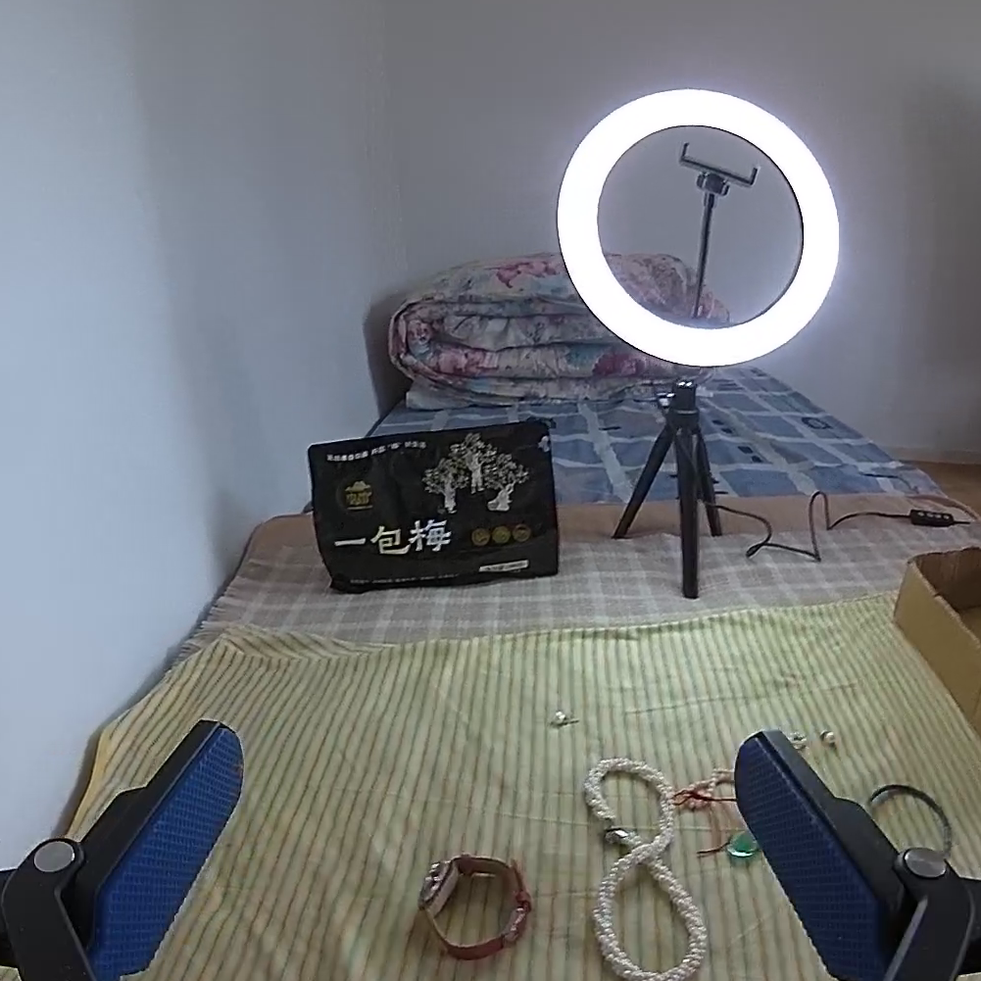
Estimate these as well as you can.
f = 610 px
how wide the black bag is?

roughly 14.6 centimetres

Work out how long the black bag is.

23.1 centimetres, roughly.

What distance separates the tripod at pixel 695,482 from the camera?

Looks like 54.9 centimetres.

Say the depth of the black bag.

Around 57.4 centimetres.

